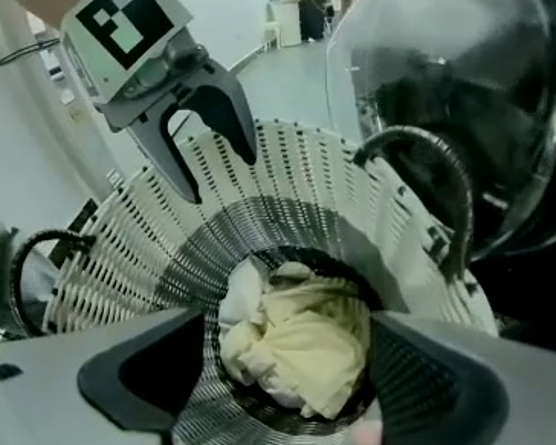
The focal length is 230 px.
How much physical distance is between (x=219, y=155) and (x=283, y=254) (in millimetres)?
286

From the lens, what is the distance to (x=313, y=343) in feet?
1.204

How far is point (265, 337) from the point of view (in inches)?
15.08

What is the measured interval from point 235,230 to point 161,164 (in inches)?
11.33

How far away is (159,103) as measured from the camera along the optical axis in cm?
17.0

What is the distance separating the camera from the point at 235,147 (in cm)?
24.1

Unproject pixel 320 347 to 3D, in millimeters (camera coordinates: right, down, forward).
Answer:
(68, 209, 359)

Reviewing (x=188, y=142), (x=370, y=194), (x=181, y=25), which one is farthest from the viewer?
(x=188, y=142)

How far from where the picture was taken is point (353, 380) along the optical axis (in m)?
0.322

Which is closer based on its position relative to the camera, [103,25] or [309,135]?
[103,25]

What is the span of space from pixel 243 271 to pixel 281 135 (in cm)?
25.4

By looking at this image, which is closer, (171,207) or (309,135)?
(309,135)

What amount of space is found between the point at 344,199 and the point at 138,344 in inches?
11.83

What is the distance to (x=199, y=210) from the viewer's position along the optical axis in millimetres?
399

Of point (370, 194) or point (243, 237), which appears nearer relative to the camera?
point (370, 194)

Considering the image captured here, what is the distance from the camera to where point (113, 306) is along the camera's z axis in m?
0.285

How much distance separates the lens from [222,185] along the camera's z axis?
0.405m

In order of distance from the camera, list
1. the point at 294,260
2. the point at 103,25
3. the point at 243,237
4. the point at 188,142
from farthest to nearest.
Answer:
the point at 294,260 → the point at 243,237 → the point at 188,142 → the point at 103,25

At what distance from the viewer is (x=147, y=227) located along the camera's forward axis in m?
0.330

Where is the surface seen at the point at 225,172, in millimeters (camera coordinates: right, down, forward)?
(-92, -87, 391)

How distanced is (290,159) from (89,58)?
0.898 ft

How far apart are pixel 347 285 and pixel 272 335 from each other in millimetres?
204

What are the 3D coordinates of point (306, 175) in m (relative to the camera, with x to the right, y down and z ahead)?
(0.042, -0.071, 0.339)
